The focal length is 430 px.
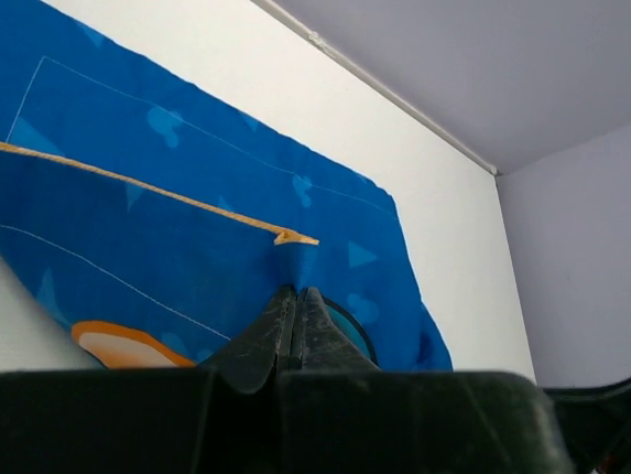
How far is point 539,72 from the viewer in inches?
26.42

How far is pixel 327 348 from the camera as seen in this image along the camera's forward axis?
0.09m

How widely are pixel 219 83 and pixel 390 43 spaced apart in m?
0.30

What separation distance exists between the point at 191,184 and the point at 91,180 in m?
0.09

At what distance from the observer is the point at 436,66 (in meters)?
0.66

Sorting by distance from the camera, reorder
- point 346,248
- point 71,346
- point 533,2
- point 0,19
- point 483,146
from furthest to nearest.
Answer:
point 483,146
point 533,2
point 346,248
point 0,19
point 71,346

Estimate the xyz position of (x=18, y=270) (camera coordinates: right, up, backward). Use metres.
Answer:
(-0.178, -0.020, -0.255)

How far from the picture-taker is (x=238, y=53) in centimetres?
46.3

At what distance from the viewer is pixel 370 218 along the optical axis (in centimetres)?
52.7

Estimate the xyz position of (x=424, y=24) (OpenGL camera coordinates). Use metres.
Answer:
(0.148, 0.288, -0.587)

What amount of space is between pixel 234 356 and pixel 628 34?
764mm

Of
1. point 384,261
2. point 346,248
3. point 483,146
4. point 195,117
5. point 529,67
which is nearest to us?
point 195,117

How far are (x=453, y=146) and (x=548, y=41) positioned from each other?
0.822 feet

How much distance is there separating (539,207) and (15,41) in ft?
2.87

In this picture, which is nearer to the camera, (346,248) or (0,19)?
(0,19)

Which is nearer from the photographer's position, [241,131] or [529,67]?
[241,131]

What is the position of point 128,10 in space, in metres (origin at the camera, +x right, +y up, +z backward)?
(-0.165, 0.199, -0.381)

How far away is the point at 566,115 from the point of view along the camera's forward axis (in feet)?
2.51

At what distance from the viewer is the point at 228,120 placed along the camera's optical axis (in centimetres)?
41.7

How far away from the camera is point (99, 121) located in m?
0.33

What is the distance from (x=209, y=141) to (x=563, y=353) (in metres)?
0.72

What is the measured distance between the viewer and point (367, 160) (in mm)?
571

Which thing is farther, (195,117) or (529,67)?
(529,67)
